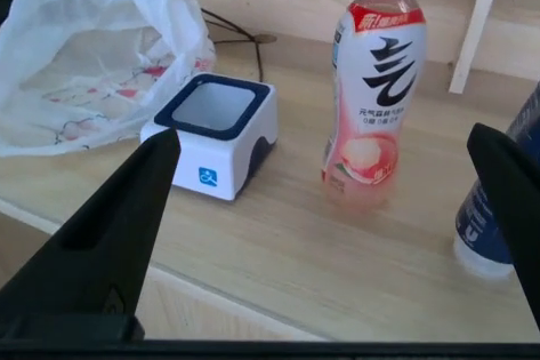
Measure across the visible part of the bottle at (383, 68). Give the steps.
Real span ≈ 6.0 cm
Edges: (333, 64), (420, 72)
Span in the image = √((420 − 333)² + (72 − 64)²) = 87 px
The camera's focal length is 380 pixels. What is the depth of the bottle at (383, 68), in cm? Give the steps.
Distance from the camera = focal length × real span ÷ span in the image = 380 × 6.0 ÷ 87 = 26.2 cm
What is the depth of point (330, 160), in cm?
31.3
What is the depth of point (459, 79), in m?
0.506
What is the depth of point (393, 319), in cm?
25.7
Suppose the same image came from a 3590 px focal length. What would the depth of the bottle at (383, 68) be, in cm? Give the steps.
Distance from the camera = focal length × real span ÷ span in the image = 3590 × 6.0 ÷ 87 = 247.6 cm
